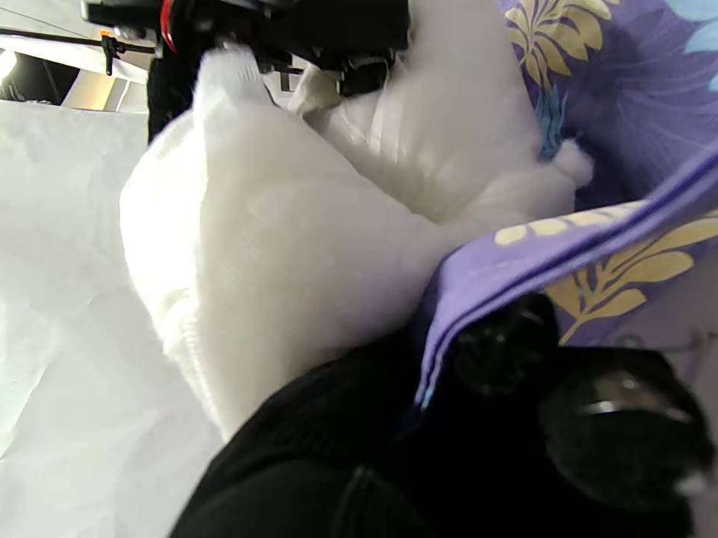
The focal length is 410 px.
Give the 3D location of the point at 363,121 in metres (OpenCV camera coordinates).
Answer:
(0.002, -0.059, 0.169)

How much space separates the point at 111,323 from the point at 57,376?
87 mm

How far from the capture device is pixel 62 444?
496mm

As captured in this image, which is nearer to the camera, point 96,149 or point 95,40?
point 96,149

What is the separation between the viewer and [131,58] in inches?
48.28

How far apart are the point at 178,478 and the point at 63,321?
0.850 ft

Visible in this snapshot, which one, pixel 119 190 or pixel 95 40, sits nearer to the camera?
pixel 119 190

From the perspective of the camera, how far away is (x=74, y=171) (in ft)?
2.34

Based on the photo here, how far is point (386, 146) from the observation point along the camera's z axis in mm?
162

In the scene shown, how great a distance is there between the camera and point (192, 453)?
51.9 centimetres

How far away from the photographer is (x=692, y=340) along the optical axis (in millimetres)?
125

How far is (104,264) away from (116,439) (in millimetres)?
261

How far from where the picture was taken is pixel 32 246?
631mm

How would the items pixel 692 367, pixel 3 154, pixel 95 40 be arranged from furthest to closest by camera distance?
1. pixel 95 40
2. pixel 3 154
3. pixel 692 367

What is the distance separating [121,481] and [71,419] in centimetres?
9.7

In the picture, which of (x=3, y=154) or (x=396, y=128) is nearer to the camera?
(x=396, y=128)

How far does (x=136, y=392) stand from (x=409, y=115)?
0.53 m

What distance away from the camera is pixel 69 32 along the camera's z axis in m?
1.20

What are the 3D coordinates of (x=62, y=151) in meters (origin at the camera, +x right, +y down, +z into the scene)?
(-0.479, -0.190, 0.721)

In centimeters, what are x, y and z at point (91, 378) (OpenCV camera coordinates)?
(-33.3, 13.8, 54.1)

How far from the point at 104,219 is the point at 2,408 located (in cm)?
29.9

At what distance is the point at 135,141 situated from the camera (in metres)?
0.75

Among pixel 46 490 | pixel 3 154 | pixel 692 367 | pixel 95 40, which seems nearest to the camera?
pixel 692 367
